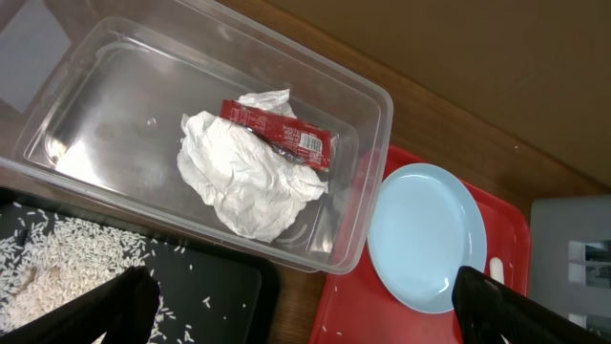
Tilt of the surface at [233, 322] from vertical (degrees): 89
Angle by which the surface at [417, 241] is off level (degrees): 0
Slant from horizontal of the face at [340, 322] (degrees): 1
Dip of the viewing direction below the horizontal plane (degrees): 67
